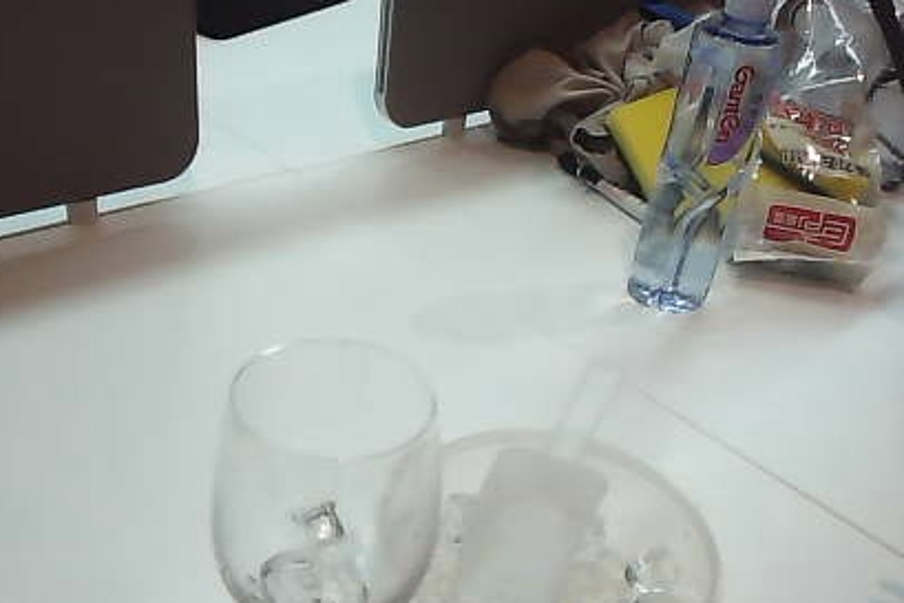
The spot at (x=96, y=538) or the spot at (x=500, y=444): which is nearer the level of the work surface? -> the spot at (x=96, y=538)
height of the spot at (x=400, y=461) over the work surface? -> 19.3 centimeters
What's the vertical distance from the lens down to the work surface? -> 38.3 centimeters
